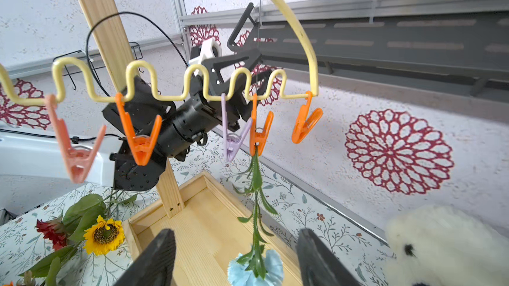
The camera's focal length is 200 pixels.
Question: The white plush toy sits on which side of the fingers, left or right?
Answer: right

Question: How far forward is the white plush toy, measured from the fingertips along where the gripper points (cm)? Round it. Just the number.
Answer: 6

